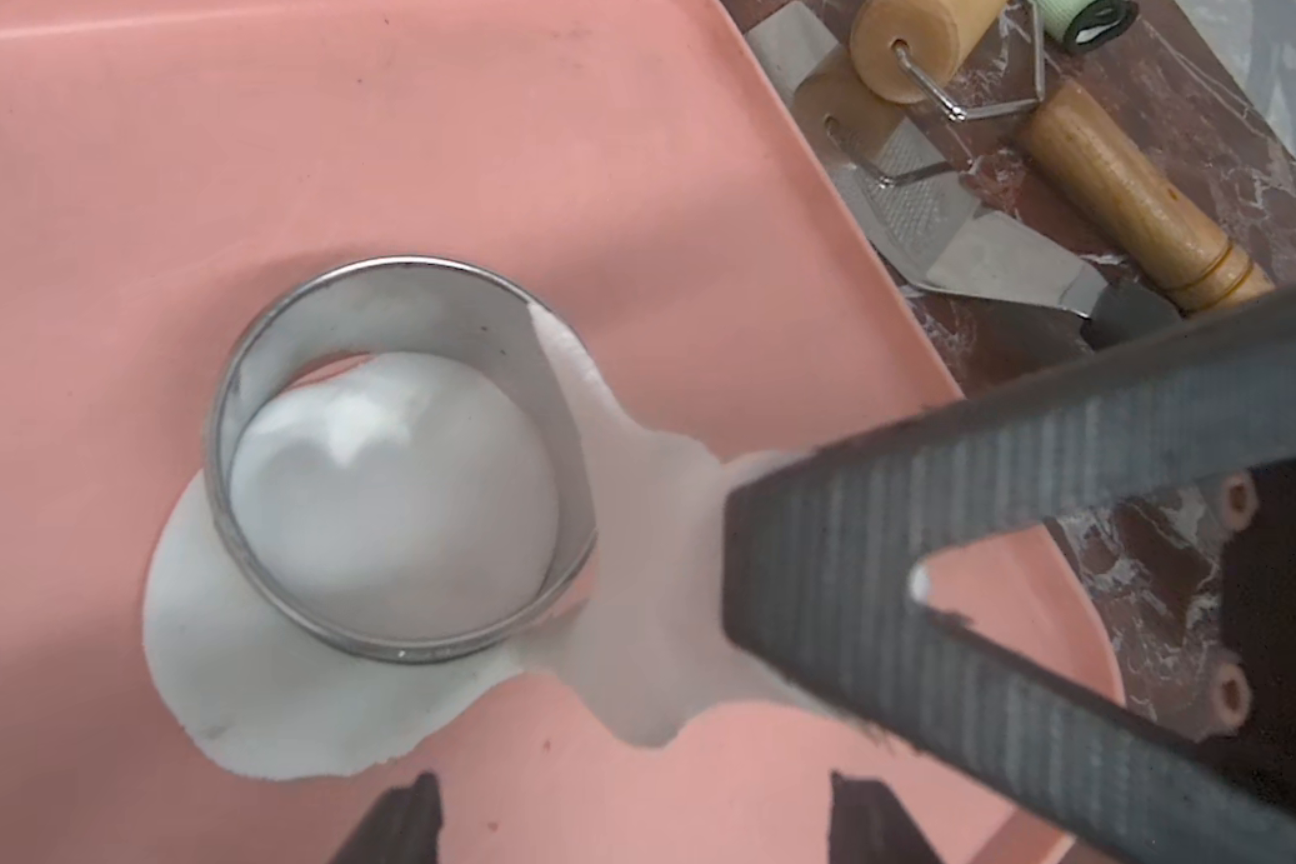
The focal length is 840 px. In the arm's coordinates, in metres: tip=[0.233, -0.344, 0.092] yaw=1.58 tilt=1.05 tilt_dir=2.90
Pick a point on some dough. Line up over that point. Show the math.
Dough: at (335, 709)
Going straight down, the gripper lands at: (463, 850)
Gap right in the image ≈ -0.027 m
Gap up in the image ≈ 0.021 m
Image right, in the arm's axes = (cos(yaw), sin(yaw)) = (cos(1.58), sin(1.58)) = (-0.009, 1.000)
Image up, in the arm's axes = (-sin(yaw), cos(yaw)) = (-1.000, -0.009)
Move = gap right * image right + gap up * image up = -0.027 * (-0.009, 1.000) + 0.021 * (-1.000, -0.009) = (-0.021, -0.027) m
Goal = tip + move = (0.233, -0.344) + (-0.021, -0.027) = (0.212, -0.371) m
Distance to move = sqrt((-0.021)^2 + (-0.027)^2) = 0.034 m
Lined up already (within 0.02 m)? 0.034 >= 0.02, so no
